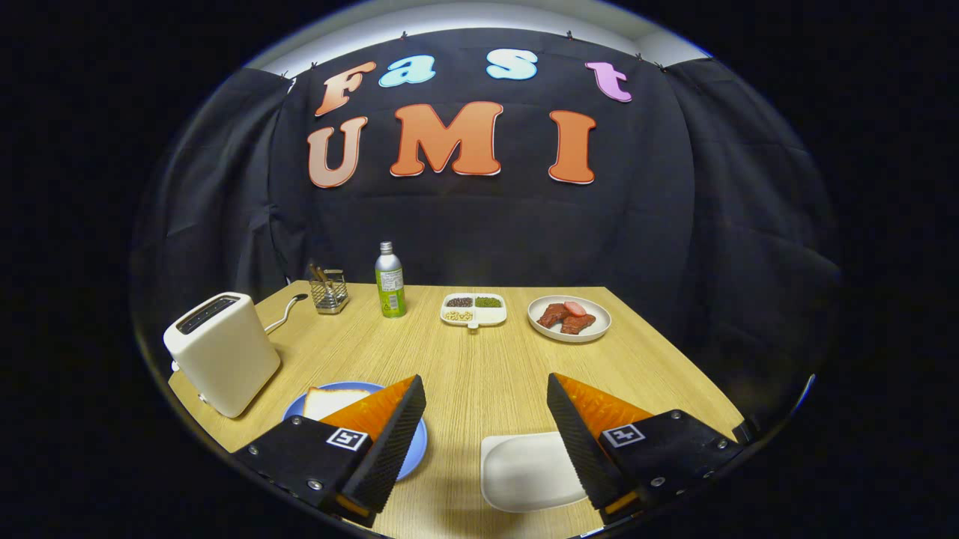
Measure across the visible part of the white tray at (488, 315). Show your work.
Physical size ≈ 16.4 cm
Edges: (440, 310), (506, 310)
Apparent size = 506 − 440 = 66 px
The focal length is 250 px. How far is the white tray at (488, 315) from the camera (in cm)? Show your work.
Depth = focal length × physical size / apparent size = 250 × 16.4 / 66 = 62.1 cm
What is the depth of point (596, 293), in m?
0.750
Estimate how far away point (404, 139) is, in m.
0.667
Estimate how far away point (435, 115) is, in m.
0.626
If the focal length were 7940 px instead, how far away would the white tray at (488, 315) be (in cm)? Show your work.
Depth = focal length × physical size / apparent size = 7940 × 16.4 / 66 = 1973.0 cm
